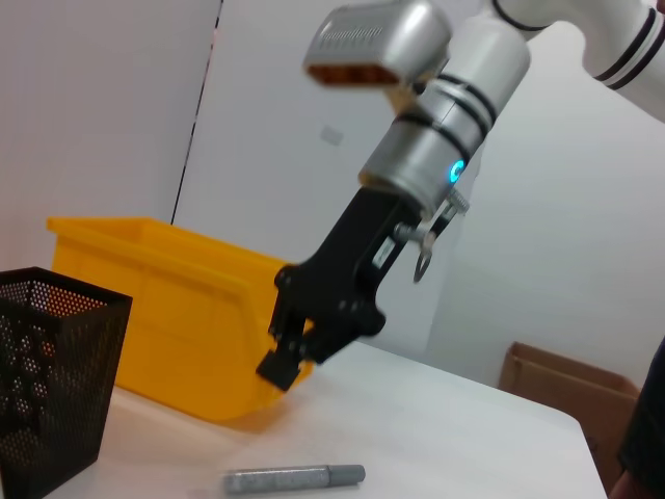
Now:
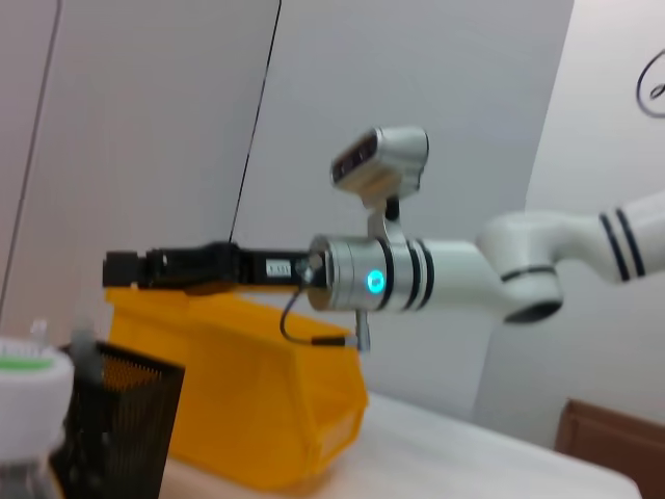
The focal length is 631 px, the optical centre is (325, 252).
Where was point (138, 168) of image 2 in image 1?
[82, 91]
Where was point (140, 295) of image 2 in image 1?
[86, 224]
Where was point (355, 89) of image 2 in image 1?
[316, 18]
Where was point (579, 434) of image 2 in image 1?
[522, 374]
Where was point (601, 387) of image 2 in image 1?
[544, 331]
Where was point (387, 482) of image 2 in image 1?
[339, 416]
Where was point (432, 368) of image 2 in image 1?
[387, 308]
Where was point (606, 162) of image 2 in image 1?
[562, 111]
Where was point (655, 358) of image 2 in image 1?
[597, 304]
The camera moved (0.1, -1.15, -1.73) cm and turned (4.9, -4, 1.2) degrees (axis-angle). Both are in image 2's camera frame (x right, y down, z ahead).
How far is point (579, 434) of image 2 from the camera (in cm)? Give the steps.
In image 1: (522, 374)
Lens distortion: small
Corrected for the turn = (522, 374) rotated by (-4.9, 4, -1.2) degrees = (579, 430)
Parallax in y = 430 − 434 = -4 px, too small to triangulate
Depth by eye ≈ 234.0 cm
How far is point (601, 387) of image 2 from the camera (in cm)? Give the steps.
In image 1: (544, 331)
Lens distortion: small
Corrected for the turn = (544, 331) rotated by (-4.9, 4, -1.2) degrees = (601, 384)
Parallax in y = 384 − 387 = -3 px, too small to triangulate
Depth by eye ≈ 257.6 cm
